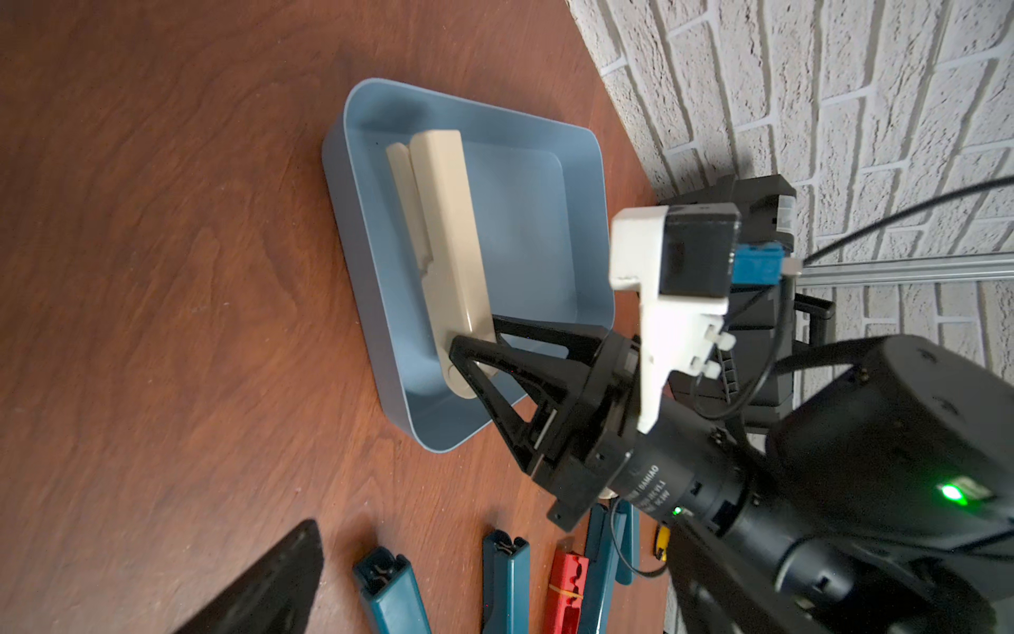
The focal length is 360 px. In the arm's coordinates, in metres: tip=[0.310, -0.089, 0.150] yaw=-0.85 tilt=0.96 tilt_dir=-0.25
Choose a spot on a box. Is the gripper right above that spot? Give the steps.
Box: at (527, 220)
Going straight down, the gripper lands at: (295, 430)
Error right in the picture ≈ 0.194 m
Error up in the picture ≈ 0.144 m
Picture right, in the arm's axes = (cos(yaw), sin(yaw)) = (cos(-0.85), sin(-0.85)) = (0.660, -0.751)
Picture up, in the arm's axes = (-sin(yaw), cos(yaw)) = (0.751, 0.660)
Move = error right · picture right + error up · picture up = 0.194 · (0.660, -0.751) + 0.144 · (0.751, 0.660) = (0.236, -0.051) m
Target = tip + move = (0.310, -0.089) + (0.236, -0.051) = (0.546, -0.140) m
Distance to move = √(0.236² + (-0.051)²) = 0.241 m
Lined up (within 0.02 m)? 0.241 ≥ 0.02, so no
